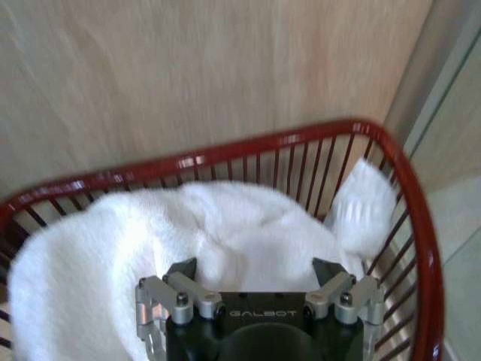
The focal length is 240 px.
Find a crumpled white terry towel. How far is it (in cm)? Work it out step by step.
Pixel: (225, 241)
Endpoints: (8, 293), (384, 241)
Size in pixels = sqrt((384 - 8)^2 + (293 - 241)^2) = 380 px
Actual size ≈ 34.5 cm
Depth = focal length * actual size / size in pixels = 240 * 34.5 / 380 = 21.8 cm
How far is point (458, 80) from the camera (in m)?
0.267
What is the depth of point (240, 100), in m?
0.259
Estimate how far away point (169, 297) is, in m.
0.133
